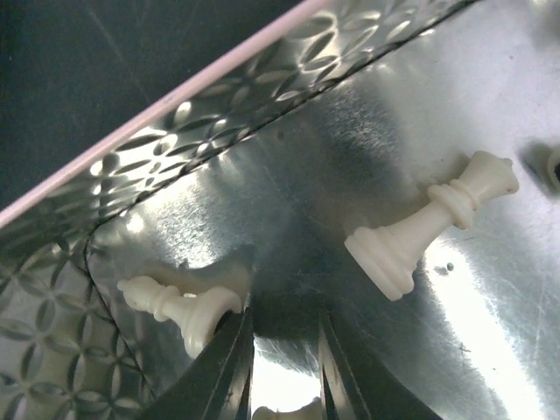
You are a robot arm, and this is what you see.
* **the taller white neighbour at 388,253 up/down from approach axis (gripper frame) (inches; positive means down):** -1.0
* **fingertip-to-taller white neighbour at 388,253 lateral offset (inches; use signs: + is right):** +0.9
